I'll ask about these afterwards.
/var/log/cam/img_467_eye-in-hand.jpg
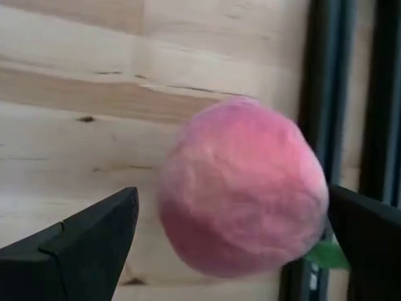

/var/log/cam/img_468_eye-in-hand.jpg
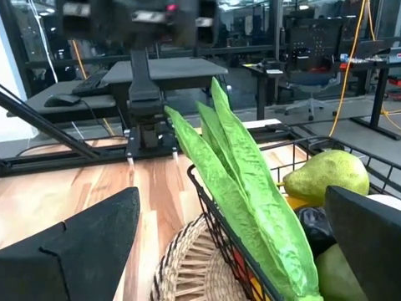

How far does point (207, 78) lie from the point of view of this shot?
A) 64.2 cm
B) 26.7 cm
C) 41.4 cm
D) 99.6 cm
D)
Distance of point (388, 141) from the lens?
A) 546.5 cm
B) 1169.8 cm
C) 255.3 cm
C)
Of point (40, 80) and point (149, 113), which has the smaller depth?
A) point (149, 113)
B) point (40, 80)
A)
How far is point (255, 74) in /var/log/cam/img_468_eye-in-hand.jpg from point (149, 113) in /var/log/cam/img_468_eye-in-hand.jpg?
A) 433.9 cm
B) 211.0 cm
B)
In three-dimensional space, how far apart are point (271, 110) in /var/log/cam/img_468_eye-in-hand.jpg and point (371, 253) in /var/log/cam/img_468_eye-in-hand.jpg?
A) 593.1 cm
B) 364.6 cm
B)
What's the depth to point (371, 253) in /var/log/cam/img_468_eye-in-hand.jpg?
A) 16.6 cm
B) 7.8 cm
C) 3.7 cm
B)
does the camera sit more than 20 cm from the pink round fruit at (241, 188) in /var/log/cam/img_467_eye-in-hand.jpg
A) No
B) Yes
A)
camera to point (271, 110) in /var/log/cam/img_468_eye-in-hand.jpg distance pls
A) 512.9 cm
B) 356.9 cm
B)
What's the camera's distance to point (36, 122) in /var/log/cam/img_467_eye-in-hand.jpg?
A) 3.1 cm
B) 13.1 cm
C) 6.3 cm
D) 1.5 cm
B)
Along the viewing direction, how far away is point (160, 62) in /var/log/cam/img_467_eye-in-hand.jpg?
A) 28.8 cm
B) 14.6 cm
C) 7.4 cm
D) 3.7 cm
B)
